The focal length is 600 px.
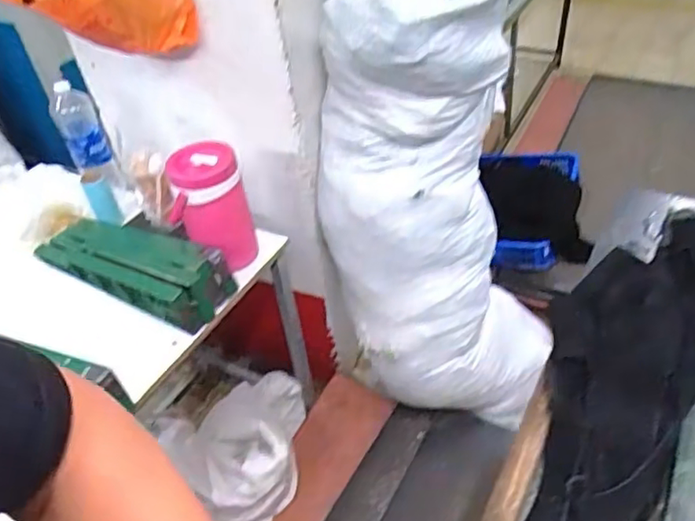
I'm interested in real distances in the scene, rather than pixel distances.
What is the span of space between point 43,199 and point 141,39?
1.516 feet

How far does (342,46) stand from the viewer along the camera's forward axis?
1.18 m

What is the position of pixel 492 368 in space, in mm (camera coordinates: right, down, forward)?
(370, 274, 1540)

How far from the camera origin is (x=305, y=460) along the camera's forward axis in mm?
1683

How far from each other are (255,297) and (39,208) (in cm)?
60.6

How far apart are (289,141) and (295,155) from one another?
0.04m

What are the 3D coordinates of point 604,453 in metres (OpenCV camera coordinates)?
(0.239, 0.179, 0.562)

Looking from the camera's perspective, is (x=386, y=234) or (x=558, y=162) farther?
(x=558, y=162)

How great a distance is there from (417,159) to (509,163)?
3.247 feet

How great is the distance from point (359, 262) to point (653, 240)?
752 millimetres

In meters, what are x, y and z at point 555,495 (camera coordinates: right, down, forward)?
(0.187, 0.211, 0.545)

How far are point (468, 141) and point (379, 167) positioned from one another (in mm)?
198

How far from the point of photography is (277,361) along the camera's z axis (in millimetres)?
1900

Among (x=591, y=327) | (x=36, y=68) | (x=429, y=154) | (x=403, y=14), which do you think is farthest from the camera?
(x=36, y=68)

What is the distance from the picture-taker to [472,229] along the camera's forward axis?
1358 millimetres

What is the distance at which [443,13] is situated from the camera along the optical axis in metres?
1.02

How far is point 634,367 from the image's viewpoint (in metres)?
0.61

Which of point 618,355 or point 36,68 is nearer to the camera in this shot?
point 618,355

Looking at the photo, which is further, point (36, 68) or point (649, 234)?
point (36, 68)

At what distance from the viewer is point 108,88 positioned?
1567 millimetres

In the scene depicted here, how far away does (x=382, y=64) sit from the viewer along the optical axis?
1086 mm

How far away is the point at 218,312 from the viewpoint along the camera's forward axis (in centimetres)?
121.1

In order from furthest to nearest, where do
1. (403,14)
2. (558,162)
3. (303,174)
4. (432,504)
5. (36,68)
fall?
(36,68) → (558,162) → (432,504) → (303,174) → (403,14)
